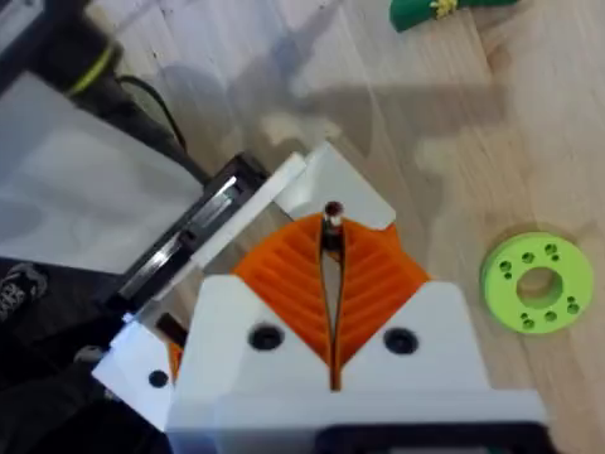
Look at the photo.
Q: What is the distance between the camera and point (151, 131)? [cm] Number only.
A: 22.6
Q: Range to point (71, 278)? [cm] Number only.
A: 141.1
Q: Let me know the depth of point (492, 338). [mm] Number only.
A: 414
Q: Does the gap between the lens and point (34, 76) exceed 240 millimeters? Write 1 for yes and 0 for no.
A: 0
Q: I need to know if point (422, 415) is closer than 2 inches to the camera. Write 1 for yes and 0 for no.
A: 0
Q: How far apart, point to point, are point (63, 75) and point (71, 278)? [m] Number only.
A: 1.456
